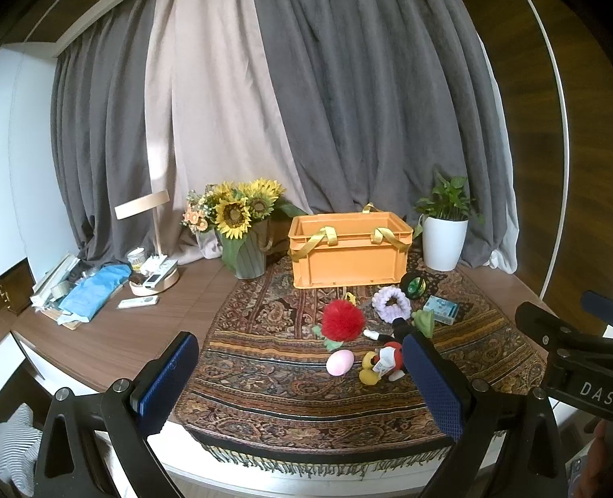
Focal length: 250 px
Q1. farther from camera: the pink egg @ (339,362) than the sunflower vase @ (243,235)?
Options: No | Yes
A1. No

Q2. In this image, which is closer: the lamp @ (143,204) or the patterned rug @ (271,375)?
Options: the lamp | the patterned rug
A2. the patterned rug

Q3. How far from the red pompom @ (342,320) is the patterned rug @ (271,375)?
Options: 7.2 cm | 15.3 cm
A3. 15.3 cm

Q4. How far do you reckon the orange crate @ (349,251) is from the sunflower vase @ (243,235)?
Options: 25.2 cm | 45.5 cm | 82.2 cm
A4. 25.2 cm

Q5. How far is the orange crate @ (349,251) from where the picture was taken?
Options: 106.8 cm | 57.2 cm | 371.9 cm | 199.3 cm
A5. 57.2 cm

Q6. how far is the lamp @ (143,204) from the pink egg @ (339,362) in real life
Options: 28.2 cm | 61.3 cm
A6. 61.3 cm

Q7. Say the depth of the red pompom @ (342,320).
Options: 136.5 cm | 249.8 cm | 74.5 cm | 40.7 cm
A7. 40.7 cm

